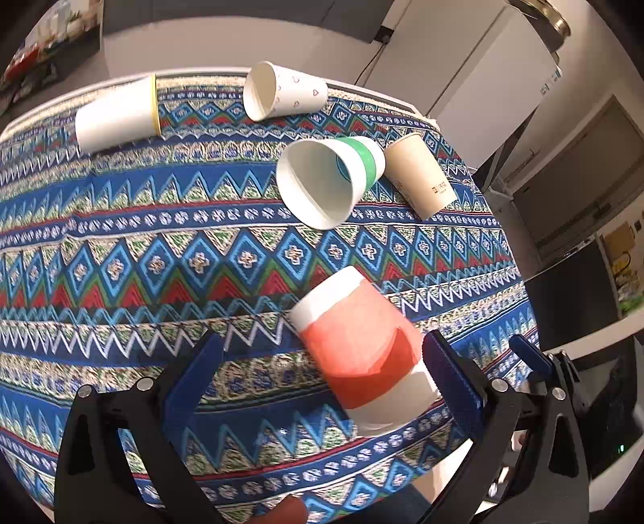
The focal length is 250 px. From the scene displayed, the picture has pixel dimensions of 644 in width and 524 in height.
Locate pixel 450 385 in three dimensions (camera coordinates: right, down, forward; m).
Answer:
(0.051, 0.048, 0.080)

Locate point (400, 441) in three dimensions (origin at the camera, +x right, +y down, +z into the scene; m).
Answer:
(0.064, 0.144, 0.155)

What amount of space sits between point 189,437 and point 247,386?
0.057 meters

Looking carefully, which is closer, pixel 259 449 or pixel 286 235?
pixel 259 449

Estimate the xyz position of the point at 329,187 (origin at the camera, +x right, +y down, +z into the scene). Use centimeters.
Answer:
(0.7, -6.8, 21.7)

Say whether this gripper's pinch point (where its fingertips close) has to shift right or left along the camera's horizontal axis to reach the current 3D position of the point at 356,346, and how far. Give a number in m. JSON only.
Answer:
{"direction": "right", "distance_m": 0.020}

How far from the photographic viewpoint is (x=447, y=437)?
16.6 centimetres

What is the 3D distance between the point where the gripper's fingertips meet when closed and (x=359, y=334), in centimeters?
2.1

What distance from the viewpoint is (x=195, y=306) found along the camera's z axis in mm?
154

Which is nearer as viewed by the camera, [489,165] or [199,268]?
[199,268]

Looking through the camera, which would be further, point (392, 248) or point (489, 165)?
point (489, 165)

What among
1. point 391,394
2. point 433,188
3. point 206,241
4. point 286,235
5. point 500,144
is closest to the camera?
point 391,394

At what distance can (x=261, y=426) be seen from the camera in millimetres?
134

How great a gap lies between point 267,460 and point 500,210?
2604 mm

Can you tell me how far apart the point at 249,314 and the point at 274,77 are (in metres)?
0.232

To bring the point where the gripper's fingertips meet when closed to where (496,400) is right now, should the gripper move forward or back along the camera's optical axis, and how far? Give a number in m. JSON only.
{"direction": "back", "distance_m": 0.074}

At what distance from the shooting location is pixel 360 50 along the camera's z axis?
79.2 cm

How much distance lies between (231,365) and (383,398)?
9.8cm

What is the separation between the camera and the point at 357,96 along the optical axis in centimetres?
38.1

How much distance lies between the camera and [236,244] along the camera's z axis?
0.185 meters

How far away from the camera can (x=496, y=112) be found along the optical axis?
63.1 centimetres

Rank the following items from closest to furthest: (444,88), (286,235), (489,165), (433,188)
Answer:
(286,235), (433,188), (444,88), (489,165)

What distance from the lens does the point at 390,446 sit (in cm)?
15.1

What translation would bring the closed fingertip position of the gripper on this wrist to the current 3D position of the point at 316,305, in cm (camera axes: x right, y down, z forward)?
(-0.2, -1.1, 0.5)

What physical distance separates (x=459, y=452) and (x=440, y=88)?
93.1 centimetres

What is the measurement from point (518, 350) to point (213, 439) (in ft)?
0.845

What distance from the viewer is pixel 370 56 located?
824 millimetres
